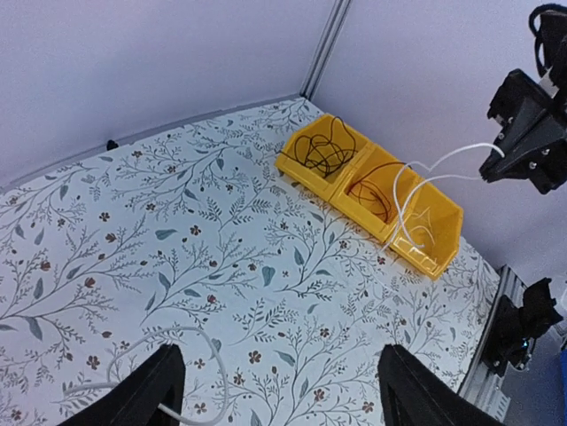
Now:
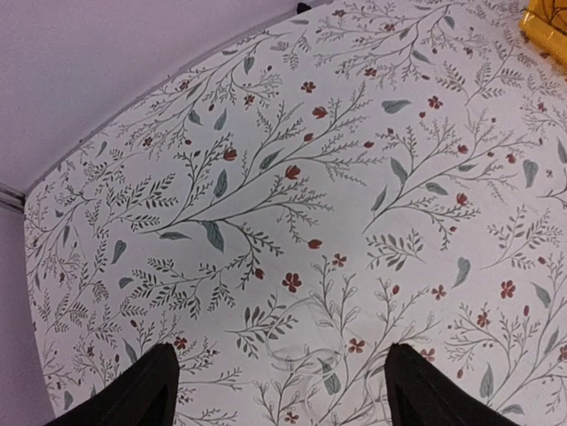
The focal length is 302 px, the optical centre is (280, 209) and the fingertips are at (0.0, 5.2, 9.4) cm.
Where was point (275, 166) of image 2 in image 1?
[78, 277]
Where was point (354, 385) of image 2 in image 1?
out of view
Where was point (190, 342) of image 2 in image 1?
[24, 413]
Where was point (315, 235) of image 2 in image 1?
[107, 328]
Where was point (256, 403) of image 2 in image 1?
out of view
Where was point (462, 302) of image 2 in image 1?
[219, 368]
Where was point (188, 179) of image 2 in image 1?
[13, 283]
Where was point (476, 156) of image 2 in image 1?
[223, 268]
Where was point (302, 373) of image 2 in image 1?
out of view
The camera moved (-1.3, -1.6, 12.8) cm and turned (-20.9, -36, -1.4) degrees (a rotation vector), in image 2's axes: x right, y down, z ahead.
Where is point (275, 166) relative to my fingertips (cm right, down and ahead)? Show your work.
Same point in image 1: (78, 277)
Lens distortion: too large to triangulate
Depth by eye ≈ 30.1 cm
Right of the camera = (x - centre x) × depth / focal length = (275 - 280) × 30.1 / 302 = -0.5 cm
Down from the camera = (y - centre y) × depth / focal length = (166 - 209) × 30.1 / 302 = -4.3 cm
From the fingertips = (right, down, depth) - fingertips = (-0.5, -4.3, 30.1) - (0.0, 5.2, 9.4) = (-0.5, -9.5, 20.7) cm
If I closed now, would that point be between the fingertips? no
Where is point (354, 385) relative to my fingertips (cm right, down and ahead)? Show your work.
Same point in image 1: out of view, so can't triangulate
Depth by eye ≈ 21.9 cm
Right of the camera ≈ 6.2 cm
Down from the camera ≈ 14.8 cm
From the fingertips = (right, down, depth) - fingertips = (6.2, 14.8, 21.9) - (0.0, 5.2, 9.4) = (6.2, 9.6, 12.5) cm
If I closed now, would that point be between the fingertips? no
